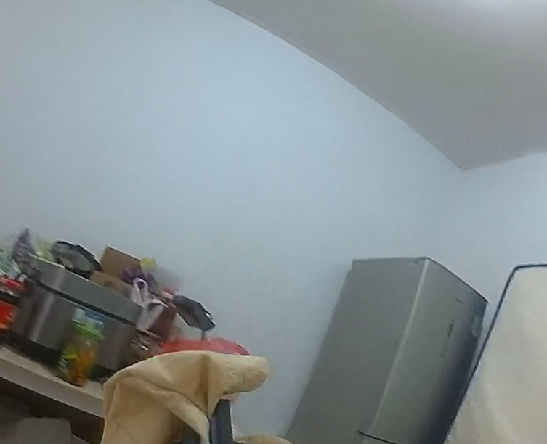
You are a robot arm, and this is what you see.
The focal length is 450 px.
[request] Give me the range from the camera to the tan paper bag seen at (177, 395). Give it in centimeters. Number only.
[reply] 10.4
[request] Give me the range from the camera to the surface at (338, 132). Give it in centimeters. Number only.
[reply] 274.2
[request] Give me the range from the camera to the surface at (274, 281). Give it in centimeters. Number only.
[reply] 242.7
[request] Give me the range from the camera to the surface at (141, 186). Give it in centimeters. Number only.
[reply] 219.1
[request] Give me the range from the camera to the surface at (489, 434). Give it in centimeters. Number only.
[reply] 169.8
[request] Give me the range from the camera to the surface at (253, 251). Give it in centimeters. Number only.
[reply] 239.4
